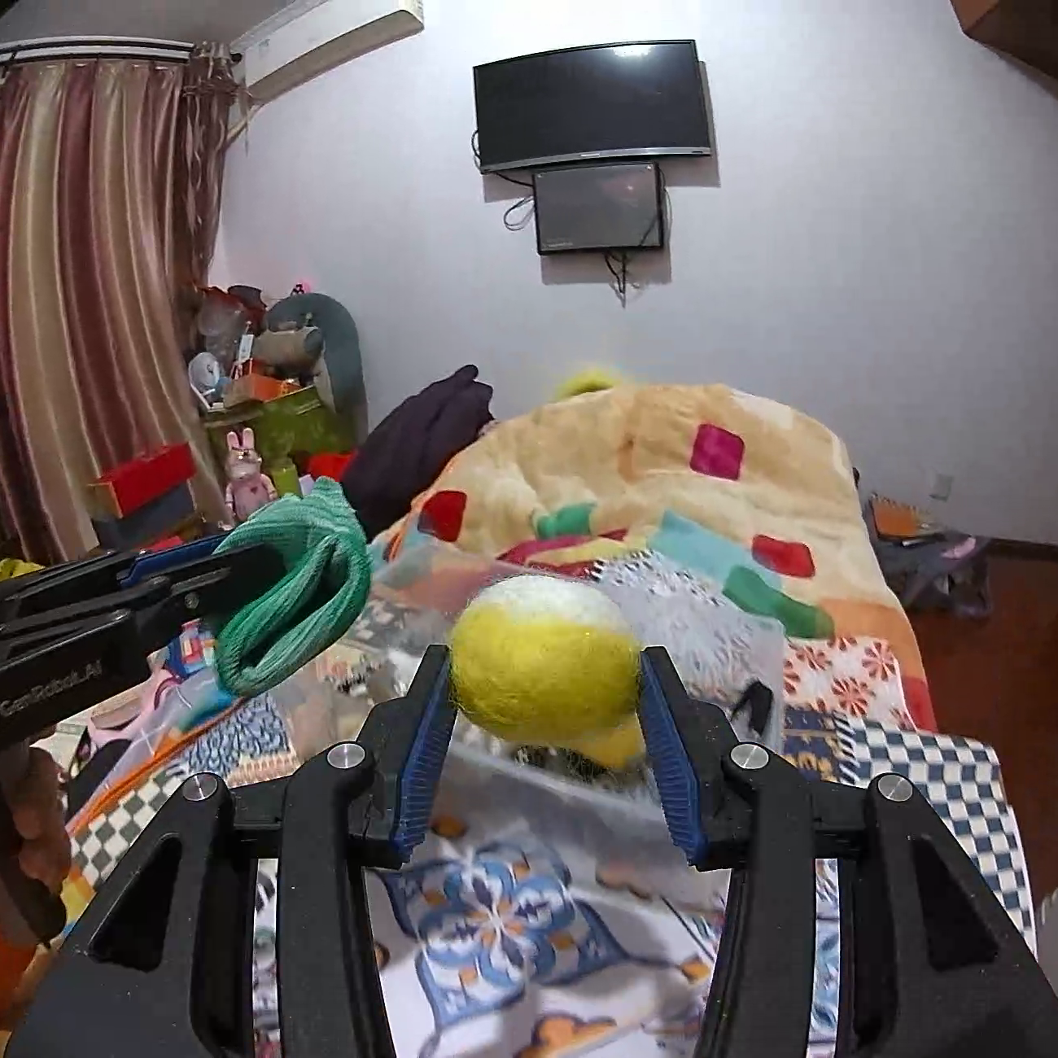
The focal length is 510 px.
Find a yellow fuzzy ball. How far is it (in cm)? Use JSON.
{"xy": [540, 652], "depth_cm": 10.1}
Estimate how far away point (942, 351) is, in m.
1.162
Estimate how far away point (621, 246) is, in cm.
130.1
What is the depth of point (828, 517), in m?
0.690
